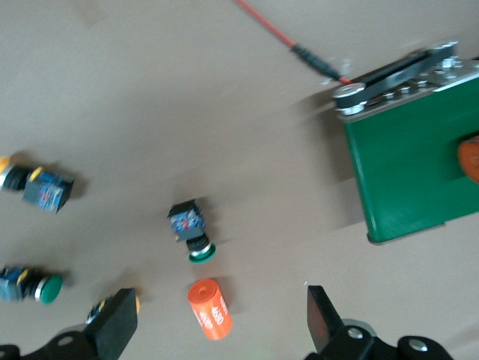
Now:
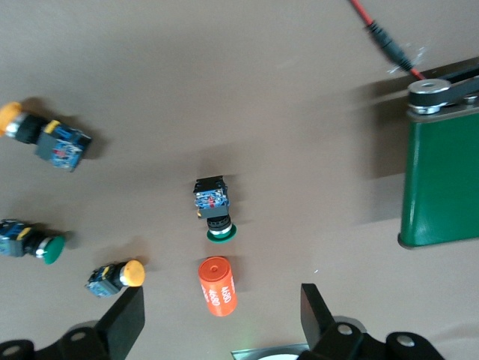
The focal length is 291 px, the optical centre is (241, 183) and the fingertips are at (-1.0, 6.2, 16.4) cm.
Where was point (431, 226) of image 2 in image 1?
[393, 219]
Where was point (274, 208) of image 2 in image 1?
[249, 224]
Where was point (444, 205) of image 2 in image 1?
[398, 197]
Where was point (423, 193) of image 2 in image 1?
[376, 189]
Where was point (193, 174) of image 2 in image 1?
[168, 201]
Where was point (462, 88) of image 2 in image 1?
[376, 86]
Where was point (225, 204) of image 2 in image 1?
[198, 224]
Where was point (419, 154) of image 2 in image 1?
[358, 151]
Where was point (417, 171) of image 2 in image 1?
[361, 167]
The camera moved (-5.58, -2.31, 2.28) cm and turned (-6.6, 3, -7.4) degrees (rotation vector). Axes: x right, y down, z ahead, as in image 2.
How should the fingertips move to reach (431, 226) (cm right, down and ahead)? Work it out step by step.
Match in image 1: (393, 219)
Lens distortion: small
With the camera's turn undone = (393, 219) rotated by (6.6, -3, 7.4) degrees = (369, 202)
Disparity in x = 369 - 431 = -62 px
Pixels from centre = 369 - 241 = 128 px
Depth = (focal length · move right - pixels from centre · move ahead) / disparity = (291 · (-5.58) - 128 · 2.28) / (-62) = (-1623.78 - 291.84) / (-62) = -1915.62 / (-62) = 30.9 cm
Right of the camera ≈ 20.4 cm
Down from the camera ≈ 4.6 cm
From the fingertips = (right, down, depth) - fingertips = (20.4, 4.6, 30.9) - (-1.0, 6.2, 16.4) = (21.4, -1.6, 14.5) cm
If I closed now, would that point be between the fingertips? no
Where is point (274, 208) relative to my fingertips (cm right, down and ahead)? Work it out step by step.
Match in image 1: (249, 224)
Lens distortion: small
With the camera's turn undone = (249, 224) rotated by (6.6, -3, 7.4) degrees = (231, 190)
Disparity in x = 231 - 274 = -43 px
Pixels from centre = 231 - 241 = -10 px
Depth = (focal length · move right - pixels from centre · move ahead) / disparity = (291 · (-5.58) - (-10) · 2.28) / (-43) = (-1623.78 - (-22.8)) / (-43) = -1600.98 / (-43) = 37.2 cm
Right of the camera = (x - centre x) · depth / focal length = (274 - 241) · 37.2 / 291 = 4.2 cm
Down from the camera = (y - centre y) · depth / focal length = (208 - 183) · 37.2 / 291 = 3.2 cm
From the fingertips = (right, down, depth) - fingertips = (4.2, 3.2, 37.2) - (-1.0, 6.2, 16.4) = (5.2, -3.0, 20.8) cm
If I closed now, would that point be between the fingertips? no
